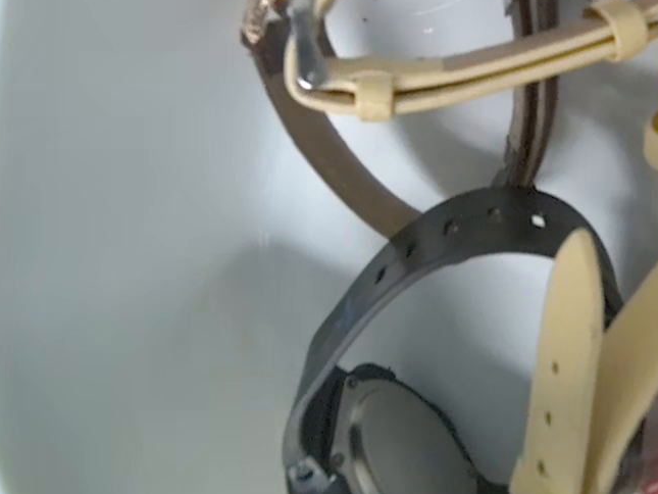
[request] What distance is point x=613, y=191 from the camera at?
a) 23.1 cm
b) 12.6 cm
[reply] b
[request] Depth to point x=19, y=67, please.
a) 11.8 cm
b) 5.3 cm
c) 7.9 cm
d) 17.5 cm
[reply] a
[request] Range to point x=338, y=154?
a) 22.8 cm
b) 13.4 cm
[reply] b
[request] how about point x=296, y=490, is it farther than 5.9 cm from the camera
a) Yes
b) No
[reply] a
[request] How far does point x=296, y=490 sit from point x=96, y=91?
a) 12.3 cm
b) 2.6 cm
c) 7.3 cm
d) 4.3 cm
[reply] c
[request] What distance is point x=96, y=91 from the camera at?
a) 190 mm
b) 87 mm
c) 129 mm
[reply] c
